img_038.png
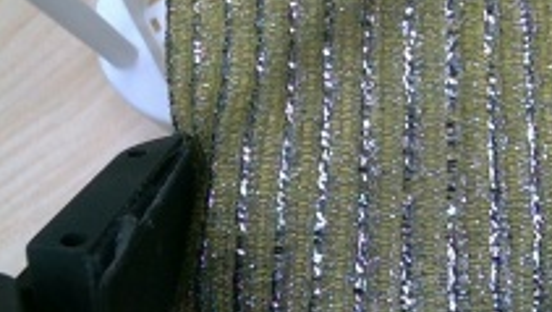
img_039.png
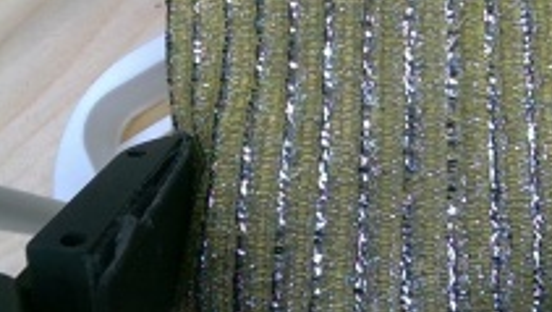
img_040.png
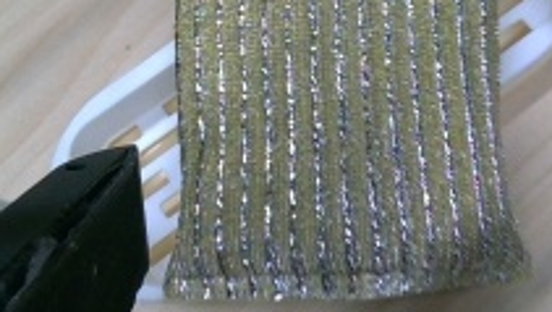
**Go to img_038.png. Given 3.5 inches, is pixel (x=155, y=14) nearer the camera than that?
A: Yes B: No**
B: No

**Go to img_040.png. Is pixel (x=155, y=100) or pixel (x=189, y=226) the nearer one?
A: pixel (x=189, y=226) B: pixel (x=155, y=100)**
A: pixel (x=189, y=226)

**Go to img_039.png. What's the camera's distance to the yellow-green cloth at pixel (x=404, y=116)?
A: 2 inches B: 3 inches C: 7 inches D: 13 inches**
B: 3 inches

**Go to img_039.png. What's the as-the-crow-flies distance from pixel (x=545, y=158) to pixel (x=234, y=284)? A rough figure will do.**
2 inches

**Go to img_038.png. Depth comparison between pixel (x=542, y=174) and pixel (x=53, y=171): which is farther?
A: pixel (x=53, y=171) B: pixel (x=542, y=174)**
A: pixel (x=53, y=171)

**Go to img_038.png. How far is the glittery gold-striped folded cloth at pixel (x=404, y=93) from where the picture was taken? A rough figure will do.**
3 inches

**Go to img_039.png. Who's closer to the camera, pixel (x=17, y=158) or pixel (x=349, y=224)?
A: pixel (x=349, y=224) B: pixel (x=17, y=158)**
A: pixel (x=349, y=224)

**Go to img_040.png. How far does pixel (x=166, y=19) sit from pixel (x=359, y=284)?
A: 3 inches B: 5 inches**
B: 5 inches

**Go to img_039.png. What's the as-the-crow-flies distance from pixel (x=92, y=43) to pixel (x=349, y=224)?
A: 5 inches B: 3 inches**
A: 5 inches

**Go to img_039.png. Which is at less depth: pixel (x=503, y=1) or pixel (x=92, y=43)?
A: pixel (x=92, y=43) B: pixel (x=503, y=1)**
B: pixel (x=503, y=1)

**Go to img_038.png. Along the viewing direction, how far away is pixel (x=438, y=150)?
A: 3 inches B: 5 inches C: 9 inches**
A: 3 inches

